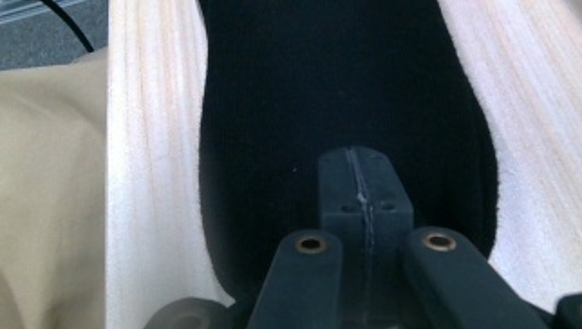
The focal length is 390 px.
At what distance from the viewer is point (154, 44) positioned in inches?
6.08

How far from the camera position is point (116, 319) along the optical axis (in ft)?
0.372

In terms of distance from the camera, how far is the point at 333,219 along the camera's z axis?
7.1 cm

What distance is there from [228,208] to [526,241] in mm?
80

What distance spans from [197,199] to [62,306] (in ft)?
0.465

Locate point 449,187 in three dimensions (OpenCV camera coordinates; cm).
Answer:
(3.9, 0.6, 9.3)

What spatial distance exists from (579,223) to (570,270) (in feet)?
0.045

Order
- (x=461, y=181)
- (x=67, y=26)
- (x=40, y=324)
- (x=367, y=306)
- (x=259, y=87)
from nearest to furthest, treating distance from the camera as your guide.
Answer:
(x=367, y=306)
(x=461, y=181)
(x=259, y=87)
(x=40, y=324)
(x=67, y=26)

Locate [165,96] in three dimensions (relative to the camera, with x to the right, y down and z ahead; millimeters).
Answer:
(-45, -24, 143)

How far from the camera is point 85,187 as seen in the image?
218mm

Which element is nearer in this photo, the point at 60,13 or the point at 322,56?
the point at 322,56

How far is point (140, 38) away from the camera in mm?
157

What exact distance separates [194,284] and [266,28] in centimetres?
8.4

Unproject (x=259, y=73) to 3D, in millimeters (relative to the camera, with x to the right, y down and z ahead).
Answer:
(-10, -28, 122)

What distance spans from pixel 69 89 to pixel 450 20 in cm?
21.7

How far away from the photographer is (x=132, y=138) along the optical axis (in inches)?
5.43

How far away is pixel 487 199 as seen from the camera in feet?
0.333

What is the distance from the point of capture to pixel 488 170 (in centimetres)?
10.7

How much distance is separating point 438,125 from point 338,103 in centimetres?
2.8

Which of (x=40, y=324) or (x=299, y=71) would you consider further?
(x=40, y=324)

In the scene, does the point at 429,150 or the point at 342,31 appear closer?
the point at 429,150

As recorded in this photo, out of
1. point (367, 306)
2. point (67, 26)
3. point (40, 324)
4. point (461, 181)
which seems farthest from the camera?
point (67, 26)

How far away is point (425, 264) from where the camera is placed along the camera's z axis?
0.200 ft
